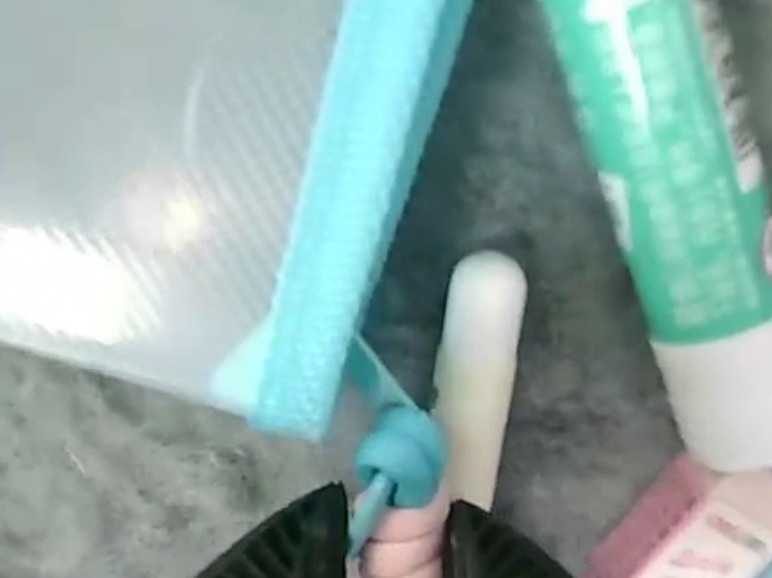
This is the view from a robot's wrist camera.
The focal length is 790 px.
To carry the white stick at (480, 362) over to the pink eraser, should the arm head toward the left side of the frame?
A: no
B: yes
A: no
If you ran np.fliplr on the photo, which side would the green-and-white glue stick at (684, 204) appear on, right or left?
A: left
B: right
A: left
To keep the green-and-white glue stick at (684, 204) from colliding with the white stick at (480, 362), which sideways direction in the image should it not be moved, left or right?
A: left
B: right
A: left
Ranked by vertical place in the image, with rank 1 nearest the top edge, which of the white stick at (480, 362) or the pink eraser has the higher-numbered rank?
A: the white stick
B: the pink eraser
B: the pink eraser
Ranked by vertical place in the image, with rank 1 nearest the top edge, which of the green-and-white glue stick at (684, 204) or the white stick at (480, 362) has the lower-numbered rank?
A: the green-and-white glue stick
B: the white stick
A: the green-and-white glue stick
